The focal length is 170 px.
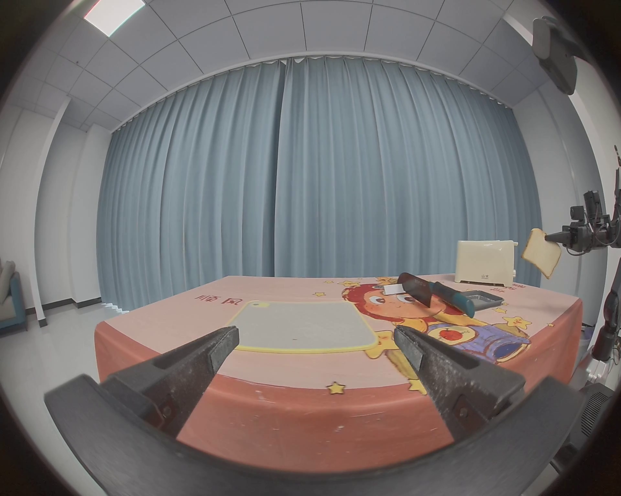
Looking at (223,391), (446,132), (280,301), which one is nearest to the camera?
(223,391)

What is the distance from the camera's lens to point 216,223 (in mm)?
1238

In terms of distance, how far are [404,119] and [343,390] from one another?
5.741ft

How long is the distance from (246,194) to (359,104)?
1.226 metres

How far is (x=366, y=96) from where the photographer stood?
3.726ft

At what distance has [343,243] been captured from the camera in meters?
1.182

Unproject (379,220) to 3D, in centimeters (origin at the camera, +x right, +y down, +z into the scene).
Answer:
(48.3, -19.7, 115.8)

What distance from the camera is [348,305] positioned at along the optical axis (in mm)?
375

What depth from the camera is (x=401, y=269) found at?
116.6 cm

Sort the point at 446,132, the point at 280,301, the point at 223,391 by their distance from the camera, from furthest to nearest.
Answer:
the point at 446,132 → the point at 280,301 → the point at 223,391

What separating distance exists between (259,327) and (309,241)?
0.946m

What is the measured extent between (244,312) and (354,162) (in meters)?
1.216

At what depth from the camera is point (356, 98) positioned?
3.752 feet

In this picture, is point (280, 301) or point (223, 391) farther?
point (280, 301)

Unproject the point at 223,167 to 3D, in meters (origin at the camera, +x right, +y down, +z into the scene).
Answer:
(-0.725, -0.659, 1.200)

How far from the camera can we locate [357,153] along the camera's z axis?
113.9cm

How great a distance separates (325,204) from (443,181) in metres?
1.013

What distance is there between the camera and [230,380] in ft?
0.471

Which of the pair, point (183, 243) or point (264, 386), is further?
point (183, 243)

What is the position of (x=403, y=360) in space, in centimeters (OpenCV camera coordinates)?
(11.6, 14.4, 17.4)

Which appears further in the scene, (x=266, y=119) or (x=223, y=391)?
(x=266, y=119)

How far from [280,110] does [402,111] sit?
3.479 ft

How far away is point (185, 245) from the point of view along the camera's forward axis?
1261 mm
